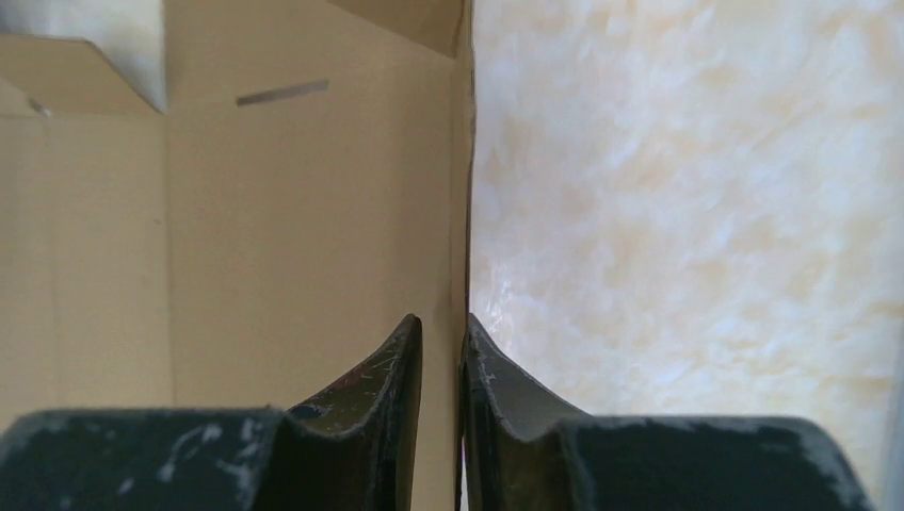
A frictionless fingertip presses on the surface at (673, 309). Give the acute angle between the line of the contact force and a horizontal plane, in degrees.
90

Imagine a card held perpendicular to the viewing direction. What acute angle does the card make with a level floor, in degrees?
7

